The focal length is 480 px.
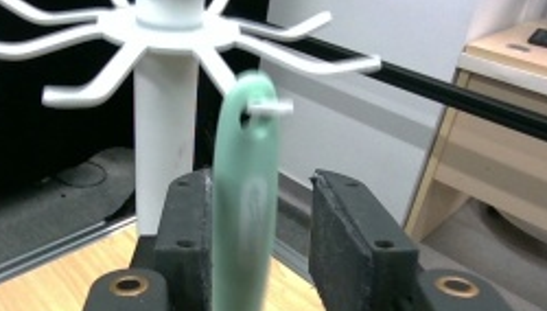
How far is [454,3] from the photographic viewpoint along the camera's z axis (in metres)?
1.313

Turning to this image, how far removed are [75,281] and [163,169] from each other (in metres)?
0.514

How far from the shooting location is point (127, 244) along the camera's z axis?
25.90 inches

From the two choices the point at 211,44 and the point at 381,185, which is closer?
the point at 211,44

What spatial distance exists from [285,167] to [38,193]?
0.954 m

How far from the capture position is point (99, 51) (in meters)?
1.577

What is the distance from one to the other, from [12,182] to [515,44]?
1593mm

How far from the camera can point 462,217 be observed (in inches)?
76.99

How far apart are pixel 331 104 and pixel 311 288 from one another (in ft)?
3.576

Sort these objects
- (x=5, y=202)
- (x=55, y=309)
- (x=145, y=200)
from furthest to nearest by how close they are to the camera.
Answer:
(x=5, y=202), (x=55, y=309), (x=145, y=200)

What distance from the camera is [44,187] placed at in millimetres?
1742

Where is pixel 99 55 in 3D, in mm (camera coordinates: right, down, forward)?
(-594, -340, 1583)

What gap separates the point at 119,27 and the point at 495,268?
1.823 meters

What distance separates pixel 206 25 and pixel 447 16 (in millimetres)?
1333

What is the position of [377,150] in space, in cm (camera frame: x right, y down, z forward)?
(33.3, -1.6, 160.1)

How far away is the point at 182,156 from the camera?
146 mm

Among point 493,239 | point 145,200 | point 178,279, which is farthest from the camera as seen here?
point 493,239

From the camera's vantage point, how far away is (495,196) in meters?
1.437

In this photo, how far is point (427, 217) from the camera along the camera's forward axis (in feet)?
5.606

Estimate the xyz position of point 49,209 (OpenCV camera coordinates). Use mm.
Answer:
(-808, 192, 1628)

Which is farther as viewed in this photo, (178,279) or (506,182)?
(506,182)

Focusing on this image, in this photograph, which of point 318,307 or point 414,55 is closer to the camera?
point 318,307

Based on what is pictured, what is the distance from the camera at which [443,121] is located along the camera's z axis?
1447 millimetres
